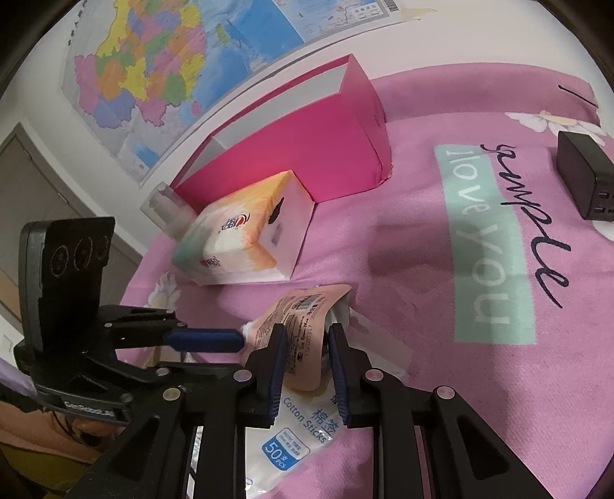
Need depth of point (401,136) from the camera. 22.2 cm
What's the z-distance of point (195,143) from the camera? 46.3 cm
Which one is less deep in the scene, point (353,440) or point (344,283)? point (353,440)
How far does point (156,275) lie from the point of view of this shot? 37.2 cm
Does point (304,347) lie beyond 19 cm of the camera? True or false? false
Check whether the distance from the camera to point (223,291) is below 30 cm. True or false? true
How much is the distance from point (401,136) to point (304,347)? 24.1 cm
